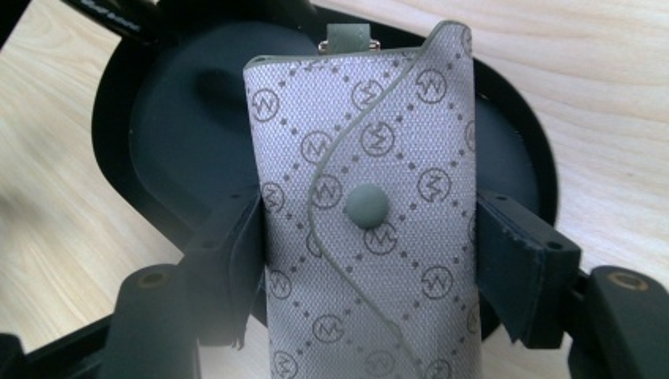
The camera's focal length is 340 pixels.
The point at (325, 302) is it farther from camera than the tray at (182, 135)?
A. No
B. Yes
A
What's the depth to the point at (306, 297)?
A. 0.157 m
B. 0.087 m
B
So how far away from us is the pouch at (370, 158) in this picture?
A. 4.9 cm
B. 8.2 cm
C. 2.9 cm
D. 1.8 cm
B
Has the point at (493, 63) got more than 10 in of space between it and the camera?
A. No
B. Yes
A
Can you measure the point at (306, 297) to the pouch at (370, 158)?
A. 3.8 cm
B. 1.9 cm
A
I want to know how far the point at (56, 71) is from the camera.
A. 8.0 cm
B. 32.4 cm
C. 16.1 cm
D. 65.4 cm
B
